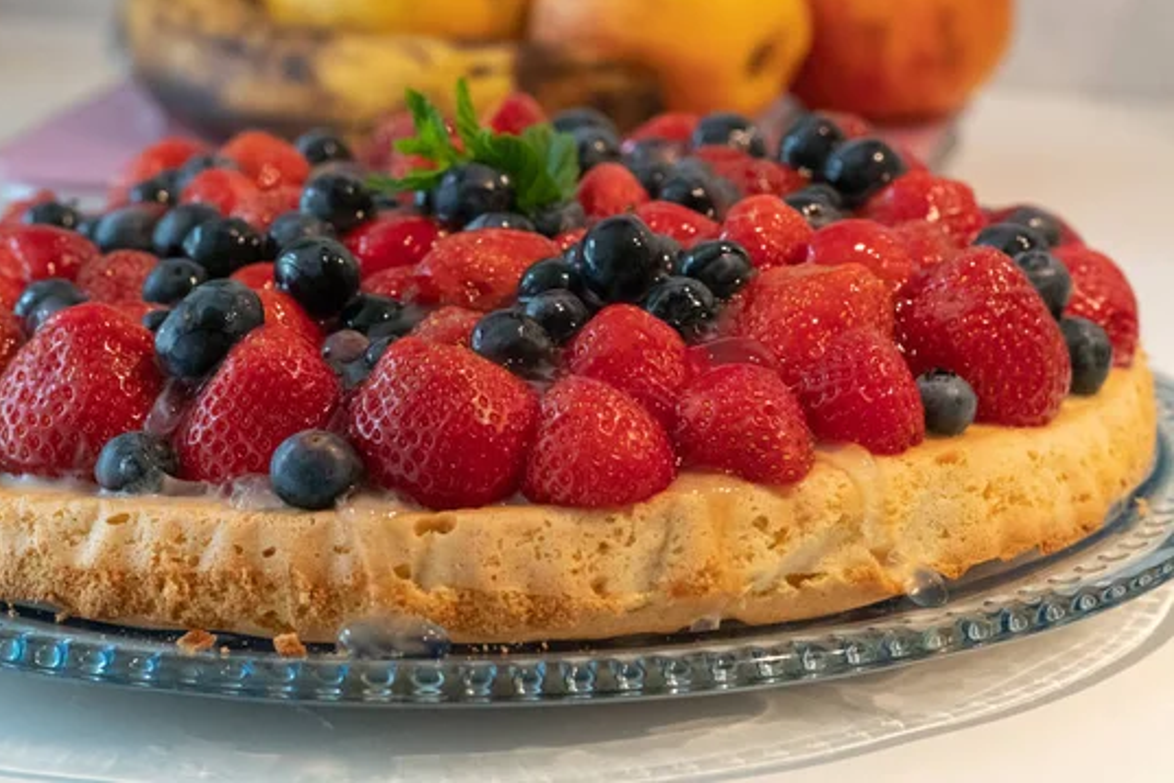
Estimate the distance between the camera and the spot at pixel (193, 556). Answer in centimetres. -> 52.2 centimetres
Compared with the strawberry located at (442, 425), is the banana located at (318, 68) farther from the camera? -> yep
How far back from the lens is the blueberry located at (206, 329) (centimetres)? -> 54.2 centimetres
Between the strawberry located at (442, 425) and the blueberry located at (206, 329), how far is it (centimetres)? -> 5.7 centimetres
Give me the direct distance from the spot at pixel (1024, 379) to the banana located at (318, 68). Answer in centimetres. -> 32.4 centimetres
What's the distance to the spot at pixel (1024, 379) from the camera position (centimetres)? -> 55.9 centimetres
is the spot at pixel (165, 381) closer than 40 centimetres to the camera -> nope
